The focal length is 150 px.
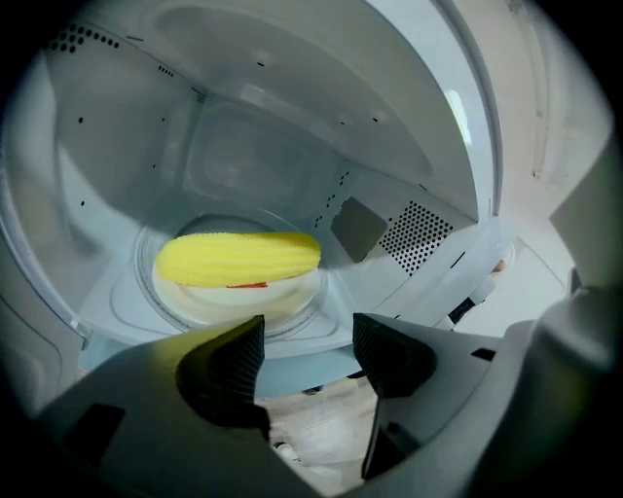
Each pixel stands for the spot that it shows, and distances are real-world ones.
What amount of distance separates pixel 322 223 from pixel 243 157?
17.0cm

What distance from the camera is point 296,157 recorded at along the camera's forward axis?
0.219m

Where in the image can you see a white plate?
[256, 300]

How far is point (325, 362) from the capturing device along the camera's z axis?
0.497 feet

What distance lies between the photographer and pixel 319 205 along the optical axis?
0.871 ft

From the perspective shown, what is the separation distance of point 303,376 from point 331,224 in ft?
0.715

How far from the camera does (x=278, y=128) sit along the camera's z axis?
18.7 centimetres

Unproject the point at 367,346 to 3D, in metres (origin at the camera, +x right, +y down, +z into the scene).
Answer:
(0.033, 0.058, 0.072)

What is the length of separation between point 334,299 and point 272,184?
202 mm

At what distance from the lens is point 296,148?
0.211 m

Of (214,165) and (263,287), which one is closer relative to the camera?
(263,287)

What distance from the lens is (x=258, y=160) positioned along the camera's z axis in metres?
0.208

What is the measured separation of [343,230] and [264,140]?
186 millimetres

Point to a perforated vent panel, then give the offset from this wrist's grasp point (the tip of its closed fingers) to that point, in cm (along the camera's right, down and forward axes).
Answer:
(418, 238), offset (10.0, -6.1, 1.7)

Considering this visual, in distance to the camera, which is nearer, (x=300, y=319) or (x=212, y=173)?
(x=300, y=319)

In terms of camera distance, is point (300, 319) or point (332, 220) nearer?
point (300, 319)

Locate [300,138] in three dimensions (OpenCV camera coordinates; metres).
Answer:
(-0.015, -0.171, 0.203)

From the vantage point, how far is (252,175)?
0.217 metres

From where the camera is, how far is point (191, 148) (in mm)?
164
